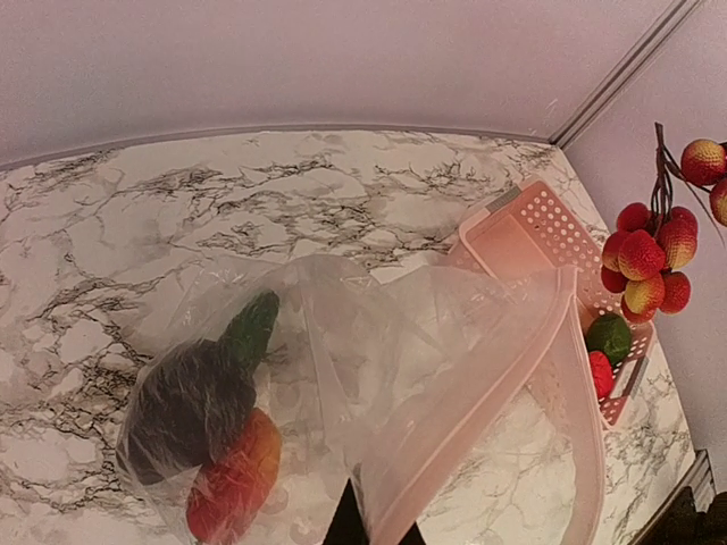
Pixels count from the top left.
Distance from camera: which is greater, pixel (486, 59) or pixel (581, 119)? Pixel (581, 119)
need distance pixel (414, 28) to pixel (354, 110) 152 mm
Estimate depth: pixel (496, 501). 353 mm
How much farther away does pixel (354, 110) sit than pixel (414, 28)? 110 mm
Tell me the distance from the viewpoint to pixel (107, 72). 317 mm
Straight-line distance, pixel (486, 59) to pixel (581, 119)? 318 mm
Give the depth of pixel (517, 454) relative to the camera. 386 mm
